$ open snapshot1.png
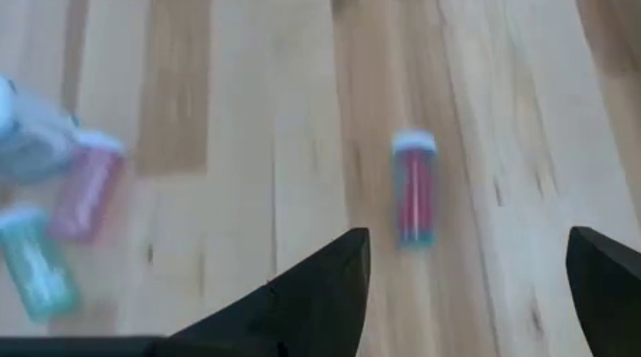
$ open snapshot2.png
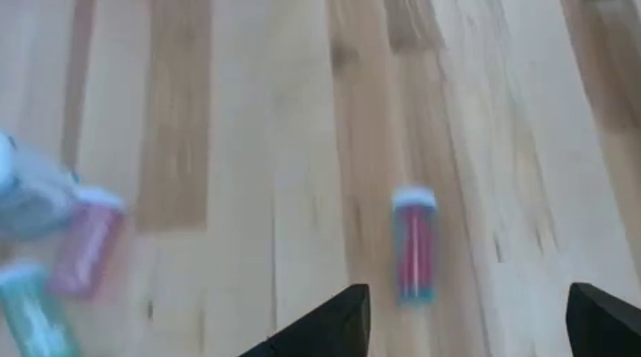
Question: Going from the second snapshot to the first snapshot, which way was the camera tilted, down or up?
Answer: Down.

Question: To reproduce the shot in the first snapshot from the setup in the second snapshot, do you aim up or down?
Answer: Down.

